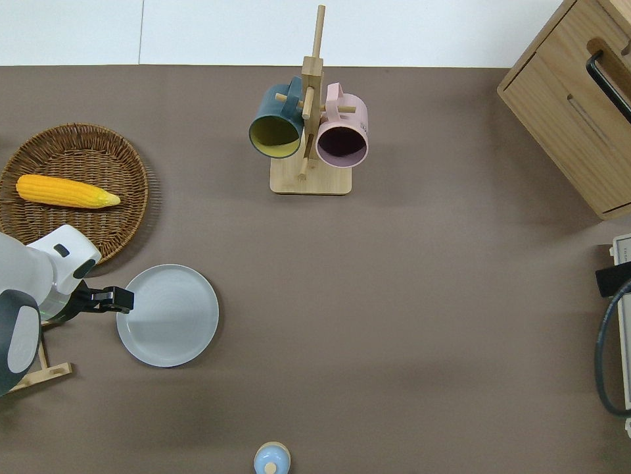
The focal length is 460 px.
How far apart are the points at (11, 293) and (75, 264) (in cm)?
10.8
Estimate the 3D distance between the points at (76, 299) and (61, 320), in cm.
3.9
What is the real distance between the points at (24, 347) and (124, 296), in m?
0.214
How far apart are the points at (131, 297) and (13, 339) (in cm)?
25.1
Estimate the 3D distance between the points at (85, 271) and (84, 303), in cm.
7.3
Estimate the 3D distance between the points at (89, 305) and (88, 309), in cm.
1.0
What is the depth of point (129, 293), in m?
0.710
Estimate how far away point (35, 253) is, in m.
0.546
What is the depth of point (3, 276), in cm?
47.2
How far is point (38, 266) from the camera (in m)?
0.535
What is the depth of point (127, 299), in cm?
71.2
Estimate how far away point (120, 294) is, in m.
0.688
